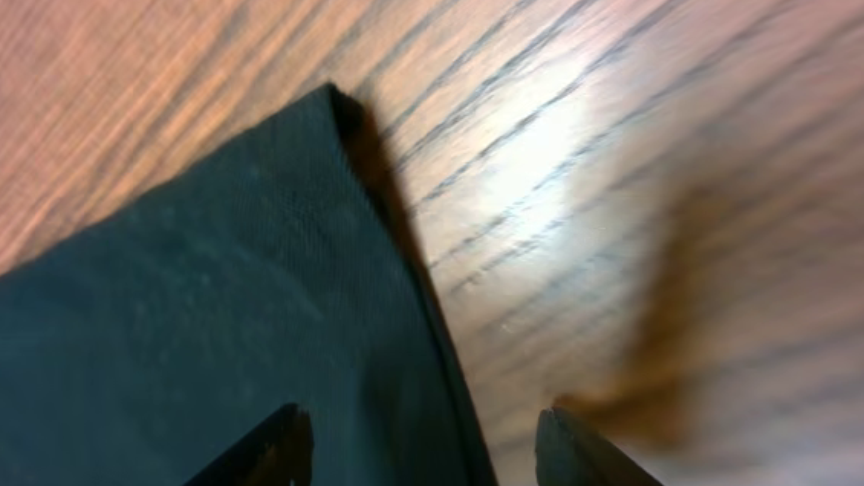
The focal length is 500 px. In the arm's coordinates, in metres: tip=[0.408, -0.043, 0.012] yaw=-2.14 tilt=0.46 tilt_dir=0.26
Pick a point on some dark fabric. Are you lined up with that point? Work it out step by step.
Dark fabric: pixel (224, 306)
Where the gripper would land: (450, 394)
Offset right in the image ≈ -0.063 m
Offset up in the image ≈ 0.015 m
Image right, in the arm's axes = (cos(yaw), sin(yaw)) = (cos(-2.14), sin(-2.14)) = (-0.539, -0.842)
Image up, in the arm's axes = (-sin(yaw), cos(yaw)) = (0.842, -0.539)
Move = offset right × image right + offset up × image up = -0.063 × (-0.539, -0.842) + 0.015 × (0.842, -0.539) = (0.047, 0.045) m
New position = tip + move = (0.408, -0.043) + (0.047, 0.045) = (0.455, 0.002) m
Length of the move = √(0.047² + 0.045²) = 0.065 m
Lined up (within 0.02 m)? 0.065 ≥ 0.02, so no
